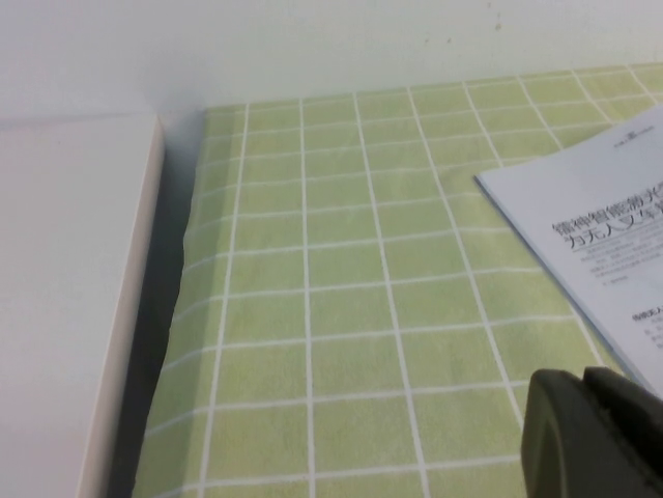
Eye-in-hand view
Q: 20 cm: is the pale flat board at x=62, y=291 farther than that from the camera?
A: Yes.
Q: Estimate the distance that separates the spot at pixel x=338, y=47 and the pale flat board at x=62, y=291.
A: Best guess: 31.3 cm.
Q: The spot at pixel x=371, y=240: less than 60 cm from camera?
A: Yes.
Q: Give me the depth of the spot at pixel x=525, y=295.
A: Depth: 36.4 cm.
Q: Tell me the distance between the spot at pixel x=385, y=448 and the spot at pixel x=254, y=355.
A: That's roughly 9.2 cm.
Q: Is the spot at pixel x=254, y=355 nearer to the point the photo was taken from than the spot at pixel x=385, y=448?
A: No.
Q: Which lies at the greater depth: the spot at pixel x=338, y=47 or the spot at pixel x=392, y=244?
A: The spot at pixel x=338, y=47 is deeper.
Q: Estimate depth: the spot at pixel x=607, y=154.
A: 46.7 cm.
